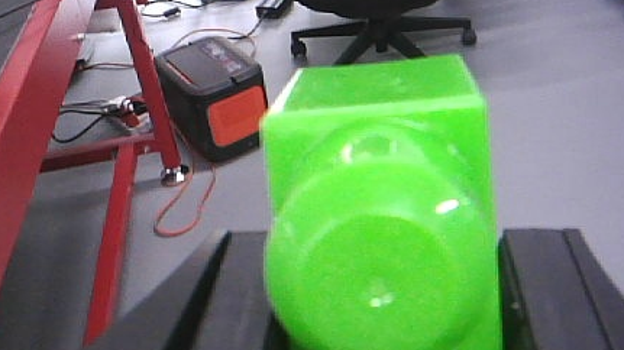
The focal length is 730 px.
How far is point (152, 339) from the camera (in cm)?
8.5
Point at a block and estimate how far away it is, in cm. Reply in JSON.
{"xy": [380, 178], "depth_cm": 9.0}
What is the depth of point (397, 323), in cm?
8.6
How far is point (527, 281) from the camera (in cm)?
9.4
